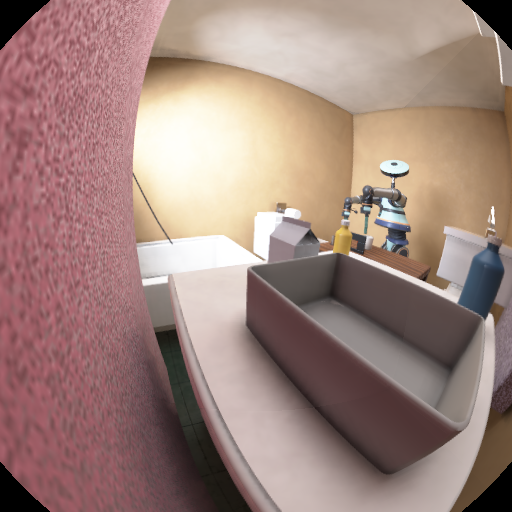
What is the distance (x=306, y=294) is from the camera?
0.377 metres

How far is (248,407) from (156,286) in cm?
104.8

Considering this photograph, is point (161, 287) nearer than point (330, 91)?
Yes

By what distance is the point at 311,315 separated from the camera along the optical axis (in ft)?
1.153

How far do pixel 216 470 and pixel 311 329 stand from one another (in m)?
0.970

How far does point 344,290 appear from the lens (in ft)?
1.259

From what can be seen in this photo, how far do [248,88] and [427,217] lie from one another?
9.193 feet

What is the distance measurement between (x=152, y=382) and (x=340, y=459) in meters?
0.452

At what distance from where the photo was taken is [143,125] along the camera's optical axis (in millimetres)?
1426

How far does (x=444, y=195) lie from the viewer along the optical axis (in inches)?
63.91

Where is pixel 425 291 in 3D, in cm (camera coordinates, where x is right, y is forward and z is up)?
(26.5, 22.6, -5.6)

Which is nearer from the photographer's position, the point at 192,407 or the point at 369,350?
the point at 369,350

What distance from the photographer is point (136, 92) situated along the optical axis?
367 mm

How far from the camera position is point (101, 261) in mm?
219

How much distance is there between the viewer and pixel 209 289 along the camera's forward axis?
432mm

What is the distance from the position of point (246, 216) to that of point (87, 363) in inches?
88.23

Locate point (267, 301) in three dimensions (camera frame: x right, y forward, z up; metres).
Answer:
(0.014, 0.243, -0.057)

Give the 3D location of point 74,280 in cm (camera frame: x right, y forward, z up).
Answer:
(-16.8, 12.8, -2.3)

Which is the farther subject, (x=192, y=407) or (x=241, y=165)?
(x=241, y=165)

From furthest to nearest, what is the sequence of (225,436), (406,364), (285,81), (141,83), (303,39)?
(285,81) > (303,39) > (141,83) > (406,364) > (225,436)

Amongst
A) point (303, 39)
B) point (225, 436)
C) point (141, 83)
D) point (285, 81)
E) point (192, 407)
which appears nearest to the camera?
point (225, 436)

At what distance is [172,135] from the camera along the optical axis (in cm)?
160.5

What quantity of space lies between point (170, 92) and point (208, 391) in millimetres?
2358
